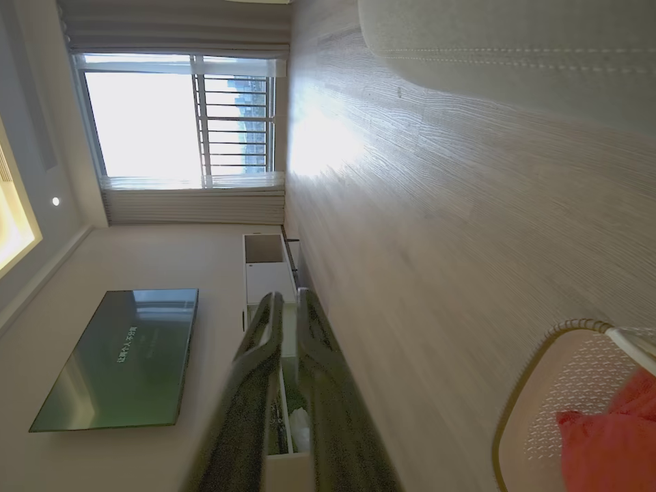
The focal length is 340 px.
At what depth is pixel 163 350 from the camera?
78.27 inches

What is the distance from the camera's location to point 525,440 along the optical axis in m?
0.45

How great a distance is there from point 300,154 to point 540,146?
7.740 ft

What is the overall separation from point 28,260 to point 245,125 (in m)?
2.40

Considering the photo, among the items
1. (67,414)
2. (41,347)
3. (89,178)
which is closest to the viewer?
(67,414)

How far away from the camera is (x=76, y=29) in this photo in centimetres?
265.7

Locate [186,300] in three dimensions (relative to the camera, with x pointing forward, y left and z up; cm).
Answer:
(240.4, 104.4, -40.6)

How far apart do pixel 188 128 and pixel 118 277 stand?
5.601 ft

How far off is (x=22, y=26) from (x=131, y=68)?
88.3 centimetres

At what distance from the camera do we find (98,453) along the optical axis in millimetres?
1505

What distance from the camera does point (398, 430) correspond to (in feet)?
3.88

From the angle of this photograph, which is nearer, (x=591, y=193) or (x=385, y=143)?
(x=591, y=193)

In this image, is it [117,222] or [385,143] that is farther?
[117,222]

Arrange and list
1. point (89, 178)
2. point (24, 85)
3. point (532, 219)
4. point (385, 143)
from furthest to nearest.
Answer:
point (89, 178), point (24, 85), point (385, 143), point (532, 219)

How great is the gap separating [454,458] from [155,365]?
1671mm

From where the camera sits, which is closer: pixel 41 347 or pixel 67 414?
pixel 67 414

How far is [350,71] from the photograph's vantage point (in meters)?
1.48

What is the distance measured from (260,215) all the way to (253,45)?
168.0 cm

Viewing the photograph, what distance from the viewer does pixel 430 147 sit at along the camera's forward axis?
91.0 cm

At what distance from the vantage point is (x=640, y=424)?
15.59 inches

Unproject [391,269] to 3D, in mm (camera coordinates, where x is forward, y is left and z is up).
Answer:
(1181, -210, -82)

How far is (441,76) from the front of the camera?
335mm

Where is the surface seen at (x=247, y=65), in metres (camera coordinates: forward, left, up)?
(3.273, 0.790, 1.779)
